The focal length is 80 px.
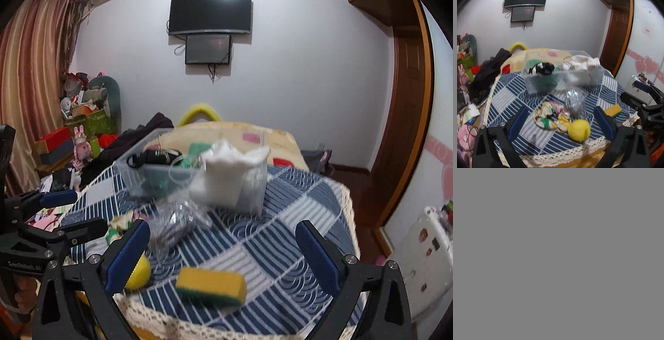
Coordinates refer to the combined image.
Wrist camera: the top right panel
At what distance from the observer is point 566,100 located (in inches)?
7.73

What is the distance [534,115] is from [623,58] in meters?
1.43

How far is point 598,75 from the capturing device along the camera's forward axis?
25.5cm

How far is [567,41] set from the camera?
5.168 ft

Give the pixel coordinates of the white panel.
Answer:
[647,32]

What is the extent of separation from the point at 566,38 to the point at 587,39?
0.55 m

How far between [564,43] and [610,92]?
157.6 centimetres

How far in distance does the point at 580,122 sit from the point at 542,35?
5.099 ft

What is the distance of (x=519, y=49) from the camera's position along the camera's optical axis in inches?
50.70

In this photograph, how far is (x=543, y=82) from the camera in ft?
0.72

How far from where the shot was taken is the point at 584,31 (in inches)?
60.79

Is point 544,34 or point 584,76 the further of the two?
point 544,34

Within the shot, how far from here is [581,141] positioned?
0.485ft

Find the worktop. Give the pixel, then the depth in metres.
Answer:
[509,93], 0.224 metres

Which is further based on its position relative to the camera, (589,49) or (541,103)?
(589,49)

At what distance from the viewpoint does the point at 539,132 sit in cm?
15.7

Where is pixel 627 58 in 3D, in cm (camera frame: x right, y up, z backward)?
(103.4, 39.8, -92.4)

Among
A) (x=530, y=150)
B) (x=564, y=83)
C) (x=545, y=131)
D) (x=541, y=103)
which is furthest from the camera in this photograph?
(x=564, y=83)

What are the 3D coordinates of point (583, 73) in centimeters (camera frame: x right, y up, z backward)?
(6.6, 3.0, -23.1)
